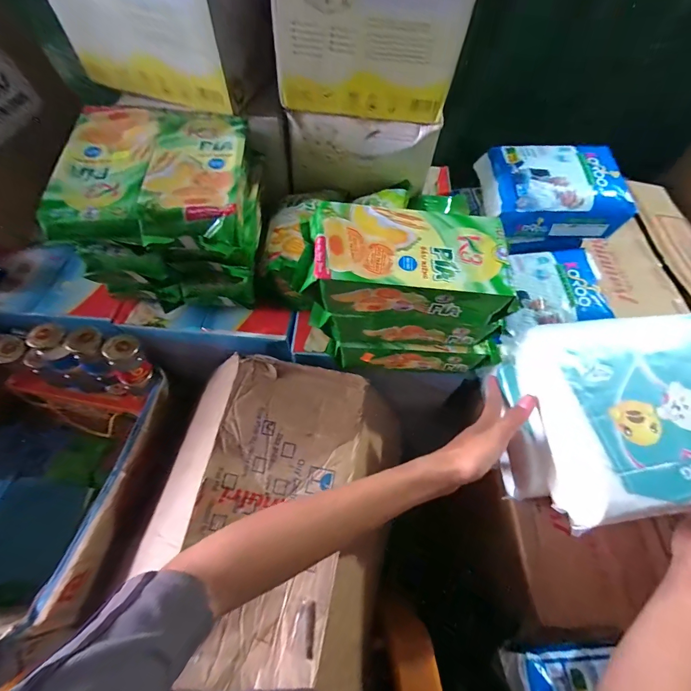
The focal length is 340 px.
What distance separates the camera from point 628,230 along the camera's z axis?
2.464 feet

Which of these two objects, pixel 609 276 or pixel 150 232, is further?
pixel 609 276

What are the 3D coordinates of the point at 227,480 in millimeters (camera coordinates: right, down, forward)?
(-150, 172, 435)

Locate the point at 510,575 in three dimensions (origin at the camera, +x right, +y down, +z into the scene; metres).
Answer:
(0.226, 0.316, 0.470)

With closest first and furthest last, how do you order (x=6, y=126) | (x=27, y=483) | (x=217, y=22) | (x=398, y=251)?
(x=398, y=251) < (x=217, y=22) < (x=6, y=126) < (x=27, y=483)

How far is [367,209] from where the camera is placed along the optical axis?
38.5cm

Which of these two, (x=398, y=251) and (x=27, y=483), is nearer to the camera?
(x=398, y=251)

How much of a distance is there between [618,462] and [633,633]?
0.207 m

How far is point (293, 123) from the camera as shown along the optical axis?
0.533 meters

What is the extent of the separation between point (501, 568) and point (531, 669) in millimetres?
104

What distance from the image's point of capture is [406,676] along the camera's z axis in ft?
1.307

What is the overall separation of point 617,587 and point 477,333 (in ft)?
1.284

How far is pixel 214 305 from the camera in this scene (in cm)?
53.4

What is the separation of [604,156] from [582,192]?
4.66 inches

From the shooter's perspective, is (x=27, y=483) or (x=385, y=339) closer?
(x=385, y=339)

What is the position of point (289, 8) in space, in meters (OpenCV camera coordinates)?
(-0.067, -0.405, 0.411)

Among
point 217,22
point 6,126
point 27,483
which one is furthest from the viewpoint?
point 27,483

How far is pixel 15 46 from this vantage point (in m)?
0.599

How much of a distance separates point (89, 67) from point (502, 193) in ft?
2.249

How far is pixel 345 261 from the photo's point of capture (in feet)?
1.147

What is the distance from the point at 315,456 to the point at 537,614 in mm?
353

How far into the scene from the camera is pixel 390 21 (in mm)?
422

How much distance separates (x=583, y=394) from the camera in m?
0.348
